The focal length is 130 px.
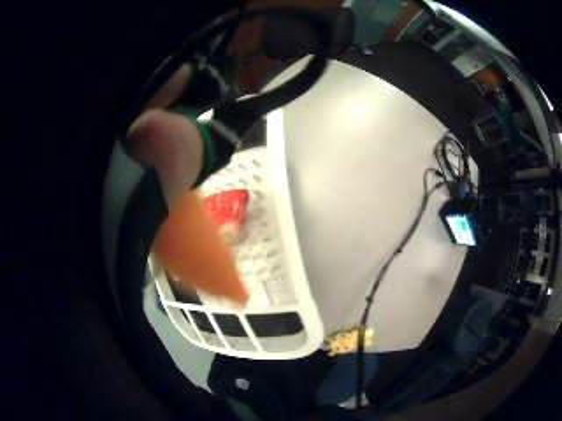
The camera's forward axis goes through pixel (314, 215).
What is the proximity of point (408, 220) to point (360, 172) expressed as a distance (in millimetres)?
155

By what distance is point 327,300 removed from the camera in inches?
10.37

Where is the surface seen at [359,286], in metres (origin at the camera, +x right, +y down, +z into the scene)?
(0.100, 0.160, 0.265)

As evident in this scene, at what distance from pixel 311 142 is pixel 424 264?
409 millimetres

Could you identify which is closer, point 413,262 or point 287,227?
point 287,227

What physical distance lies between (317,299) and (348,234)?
16.0 centimetres

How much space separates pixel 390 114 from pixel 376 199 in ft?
0.79

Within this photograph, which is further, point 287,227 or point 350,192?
point 350,192

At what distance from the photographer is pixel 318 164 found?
268mm

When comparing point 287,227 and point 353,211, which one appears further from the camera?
point 353,211

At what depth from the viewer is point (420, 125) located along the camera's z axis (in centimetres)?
25.5

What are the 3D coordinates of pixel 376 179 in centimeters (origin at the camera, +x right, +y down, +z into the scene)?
(13.4, -7.6, 26.5)

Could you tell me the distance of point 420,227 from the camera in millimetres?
265

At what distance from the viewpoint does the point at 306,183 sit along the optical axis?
267 mm

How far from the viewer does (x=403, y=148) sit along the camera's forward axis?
26.2 centimetres

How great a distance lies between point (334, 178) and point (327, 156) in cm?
4.9

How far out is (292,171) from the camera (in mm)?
265

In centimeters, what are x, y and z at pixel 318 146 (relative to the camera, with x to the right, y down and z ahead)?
(0.9, -14.9, 26.7)

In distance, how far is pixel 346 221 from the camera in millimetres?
267

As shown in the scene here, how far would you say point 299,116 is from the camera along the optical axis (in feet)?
0.88

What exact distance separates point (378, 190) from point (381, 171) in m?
0.04
